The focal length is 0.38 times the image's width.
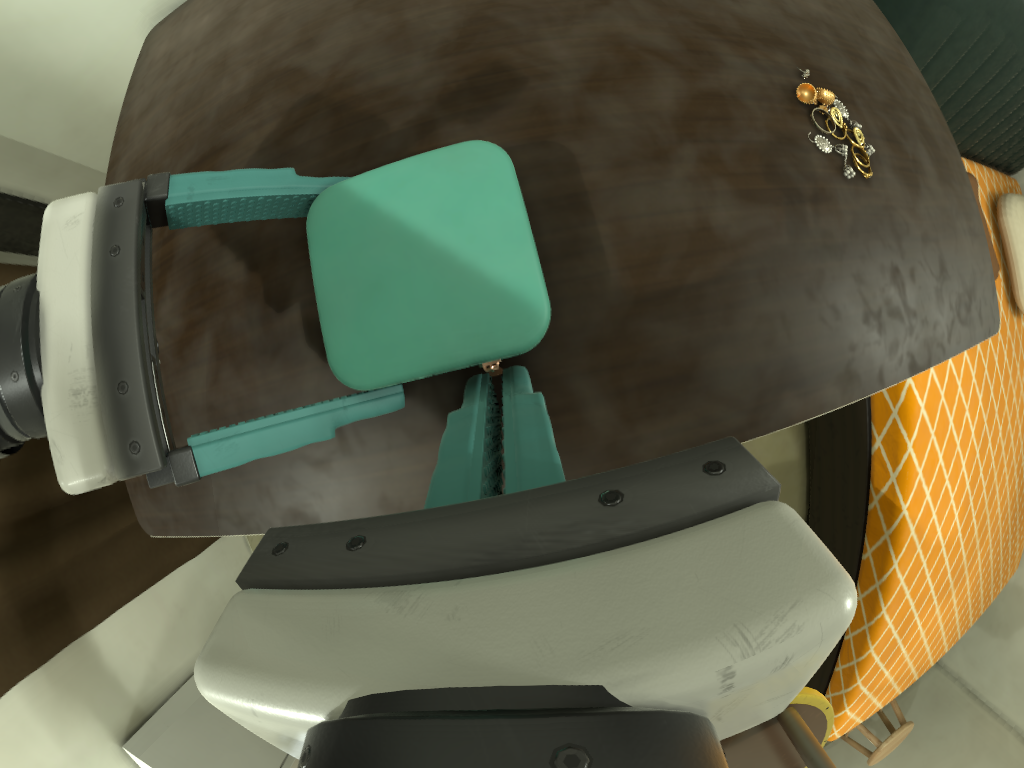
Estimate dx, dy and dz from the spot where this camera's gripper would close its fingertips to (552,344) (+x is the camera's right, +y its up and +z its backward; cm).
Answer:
(2.5, 2.4, -0.9)

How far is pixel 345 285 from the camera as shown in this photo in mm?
145

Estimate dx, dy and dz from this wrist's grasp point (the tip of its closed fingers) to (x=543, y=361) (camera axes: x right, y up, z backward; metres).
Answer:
(0.021, 0.016, -0.009)

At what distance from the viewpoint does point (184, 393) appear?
205 millimetres

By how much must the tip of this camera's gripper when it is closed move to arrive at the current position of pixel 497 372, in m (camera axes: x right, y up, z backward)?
(-0.002, 0.010, 0.006)

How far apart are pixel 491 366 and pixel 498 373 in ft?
0.057

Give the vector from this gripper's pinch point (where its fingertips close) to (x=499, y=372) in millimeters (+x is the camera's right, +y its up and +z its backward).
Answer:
(-1, 10, 5)

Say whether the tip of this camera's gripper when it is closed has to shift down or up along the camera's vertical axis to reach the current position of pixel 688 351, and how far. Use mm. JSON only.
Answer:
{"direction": "up", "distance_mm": 22}

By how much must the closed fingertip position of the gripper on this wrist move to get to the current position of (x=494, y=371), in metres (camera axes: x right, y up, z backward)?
(-0.003, 0.010, 0.011)

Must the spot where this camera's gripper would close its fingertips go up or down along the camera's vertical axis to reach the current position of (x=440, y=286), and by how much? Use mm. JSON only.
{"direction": "up", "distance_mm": 42}

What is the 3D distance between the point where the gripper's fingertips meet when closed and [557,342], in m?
0.039

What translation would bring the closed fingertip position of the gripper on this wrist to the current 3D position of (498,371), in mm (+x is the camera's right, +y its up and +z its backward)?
(-1, 10, 8)

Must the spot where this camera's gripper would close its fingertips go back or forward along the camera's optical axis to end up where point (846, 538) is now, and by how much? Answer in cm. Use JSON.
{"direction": "forward", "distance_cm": 53.5}

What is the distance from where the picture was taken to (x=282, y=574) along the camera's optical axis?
6.3 centimetres

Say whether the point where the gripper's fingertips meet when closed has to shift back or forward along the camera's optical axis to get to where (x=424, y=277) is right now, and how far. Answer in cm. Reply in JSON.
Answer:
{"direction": "back", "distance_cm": 4.2}

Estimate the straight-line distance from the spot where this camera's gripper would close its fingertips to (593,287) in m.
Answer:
0.071

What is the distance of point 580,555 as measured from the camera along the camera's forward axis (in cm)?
5.8

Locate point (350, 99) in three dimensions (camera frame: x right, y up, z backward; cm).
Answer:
(-10.3, 18.1, -18.6)
